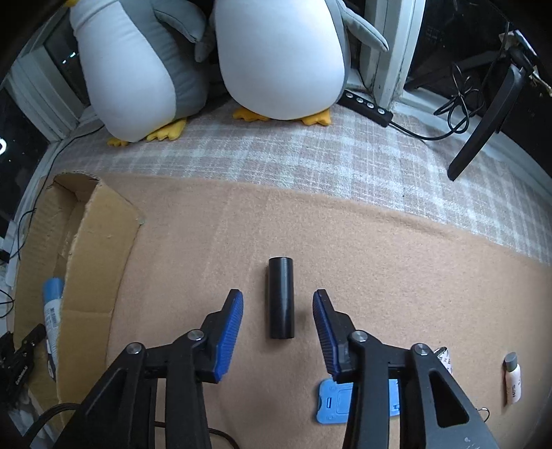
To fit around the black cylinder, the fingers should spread 16mm.
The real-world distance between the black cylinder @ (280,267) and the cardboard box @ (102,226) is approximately 138mm.
